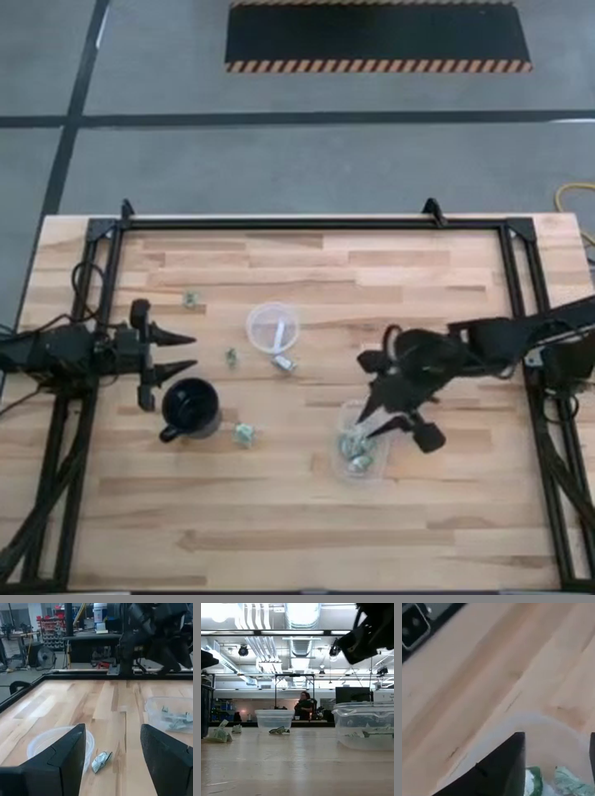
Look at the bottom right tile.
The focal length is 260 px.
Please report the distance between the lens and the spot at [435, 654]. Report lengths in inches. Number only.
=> 13.6
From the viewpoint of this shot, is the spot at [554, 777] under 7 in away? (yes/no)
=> No.
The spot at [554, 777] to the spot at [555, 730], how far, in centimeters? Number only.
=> 4.7
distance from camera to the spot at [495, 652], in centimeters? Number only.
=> 32.8
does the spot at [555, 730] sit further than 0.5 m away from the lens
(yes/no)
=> No.
